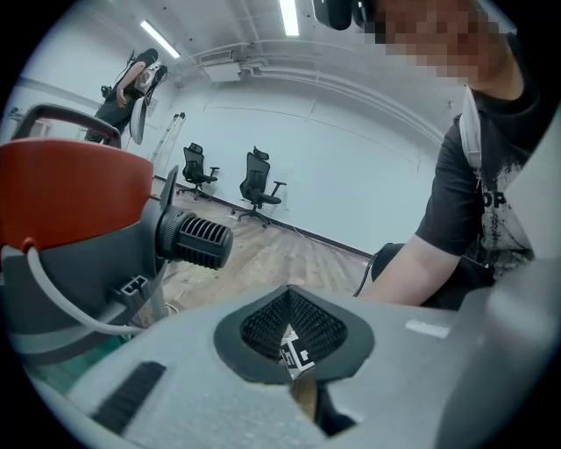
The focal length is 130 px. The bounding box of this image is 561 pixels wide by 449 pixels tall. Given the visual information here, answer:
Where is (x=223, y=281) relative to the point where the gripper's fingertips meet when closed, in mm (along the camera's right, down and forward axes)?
(-293, 227, 442)

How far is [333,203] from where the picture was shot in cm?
208.2

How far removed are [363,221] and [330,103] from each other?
227.2 cm

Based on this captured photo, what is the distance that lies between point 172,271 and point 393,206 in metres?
2.834

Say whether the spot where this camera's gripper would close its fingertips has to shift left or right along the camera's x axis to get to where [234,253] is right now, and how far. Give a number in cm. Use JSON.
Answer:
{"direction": "left", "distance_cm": 34.0}

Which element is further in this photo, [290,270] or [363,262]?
[363,262]

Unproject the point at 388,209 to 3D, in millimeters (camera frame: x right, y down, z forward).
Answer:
(1803, -207, 1925)

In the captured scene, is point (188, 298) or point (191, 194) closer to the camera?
point (188, 298)

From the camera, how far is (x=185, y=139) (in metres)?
2.374

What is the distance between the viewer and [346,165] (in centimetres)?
198.8

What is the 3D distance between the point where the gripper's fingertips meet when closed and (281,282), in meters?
0.645

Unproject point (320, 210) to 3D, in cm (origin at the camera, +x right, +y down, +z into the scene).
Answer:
(59.7, -17.0, 212.7)

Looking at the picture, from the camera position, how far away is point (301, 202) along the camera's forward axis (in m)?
2.158

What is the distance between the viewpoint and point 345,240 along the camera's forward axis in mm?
2098

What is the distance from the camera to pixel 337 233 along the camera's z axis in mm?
2113

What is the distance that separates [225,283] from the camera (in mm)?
542

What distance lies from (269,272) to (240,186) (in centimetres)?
142.4

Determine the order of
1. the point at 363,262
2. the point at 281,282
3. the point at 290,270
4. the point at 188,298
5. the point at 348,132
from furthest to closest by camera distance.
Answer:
the point at 348,132 > the point at 363,262 > the point at 290,270 > the point at 281,282 > the point at 188,298

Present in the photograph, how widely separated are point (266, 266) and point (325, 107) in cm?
277.9

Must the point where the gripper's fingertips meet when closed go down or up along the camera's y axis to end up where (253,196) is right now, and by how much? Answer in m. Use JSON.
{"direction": "up", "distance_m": 0.392}

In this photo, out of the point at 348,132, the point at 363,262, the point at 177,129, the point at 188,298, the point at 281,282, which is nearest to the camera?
the point at 188,298

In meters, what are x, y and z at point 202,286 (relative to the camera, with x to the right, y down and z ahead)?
(-0.345, 0.275, 0.469)

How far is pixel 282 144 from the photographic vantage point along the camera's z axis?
211.5cm

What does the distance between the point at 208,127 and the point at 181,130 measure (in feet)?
3.024

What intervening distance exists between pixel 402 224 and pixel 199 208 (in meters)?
3.262

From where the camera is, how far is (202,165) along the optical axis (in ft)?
7.506

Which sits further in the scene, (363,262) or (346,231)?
(346,231)
